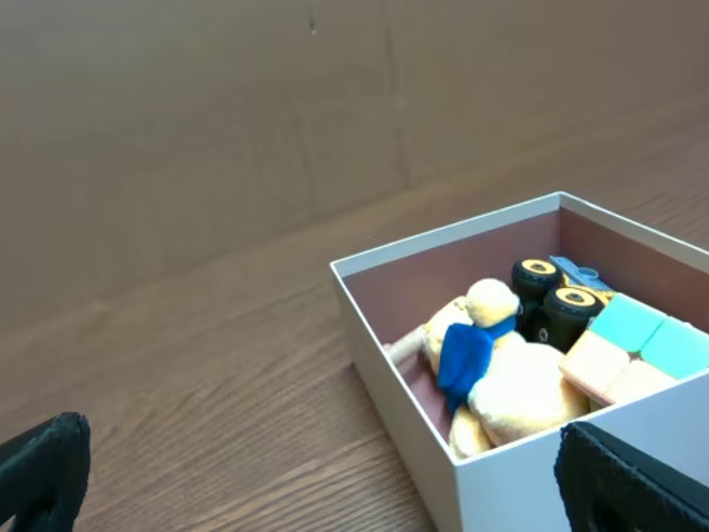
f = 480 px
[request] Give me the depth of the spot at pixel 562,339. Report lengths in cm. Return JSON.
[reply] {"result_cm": 29.9}
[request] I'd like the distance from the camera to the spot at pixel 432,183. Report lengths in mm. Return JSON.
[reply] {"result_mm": 693}
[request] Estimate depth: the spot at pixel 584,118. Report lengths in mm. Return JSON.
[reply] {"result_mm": 795}
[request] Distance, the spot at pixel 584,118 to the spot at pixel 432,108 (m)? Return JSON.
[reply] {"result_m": 0.293}
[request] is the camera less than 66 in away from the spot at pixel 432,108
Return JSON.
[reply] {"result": true}
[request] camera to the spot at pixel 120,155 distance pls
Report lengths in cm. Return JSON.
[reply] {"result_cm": 52.0}
